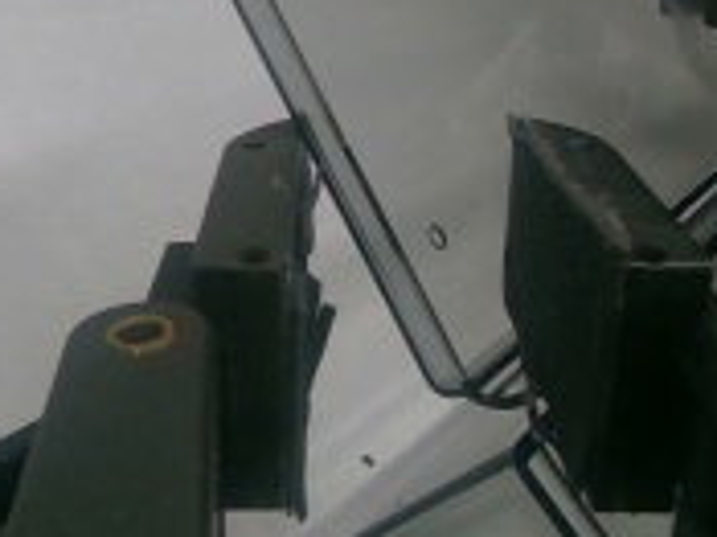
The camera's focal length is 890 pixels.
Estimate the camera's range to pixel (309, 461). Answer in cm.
About 13.4 cm from the camera.
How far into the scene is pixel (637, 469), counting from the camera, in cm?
8.0 cm.
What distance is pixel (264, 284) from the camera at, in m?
The camera is 0.076 m from pixel (264, 284).
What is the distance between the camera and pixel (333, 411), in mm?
I'd say 142 mm.
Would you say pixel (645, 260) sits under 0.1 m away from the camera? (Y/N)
Y
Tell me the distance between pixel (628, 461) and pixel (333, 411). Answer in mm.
About 68 mm apart.
